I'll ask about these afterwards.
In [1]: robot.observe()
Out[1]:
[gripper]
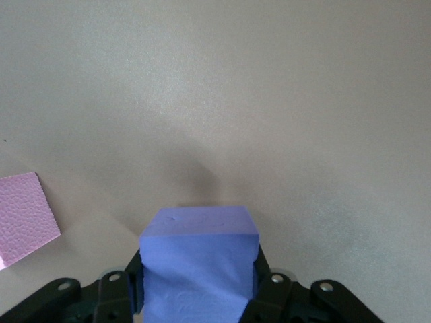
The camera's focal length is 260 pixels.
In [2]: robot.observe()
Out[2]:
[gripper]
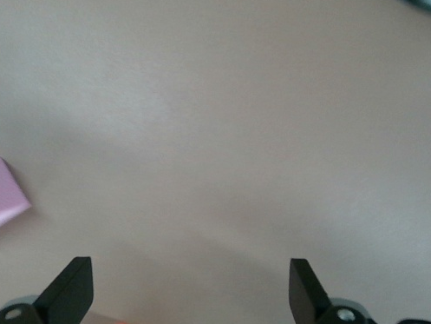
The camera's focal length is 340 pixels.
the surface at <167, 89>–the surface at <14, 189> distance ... 189 mm
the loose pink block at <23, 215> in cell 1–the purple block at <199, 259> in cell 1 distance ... 155 mm
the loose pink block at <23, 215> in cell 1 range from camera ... 199 mm
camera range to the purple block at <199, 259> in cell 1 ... 133 mm
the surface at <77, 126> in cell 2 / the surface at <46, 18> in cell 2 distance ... 121 mm
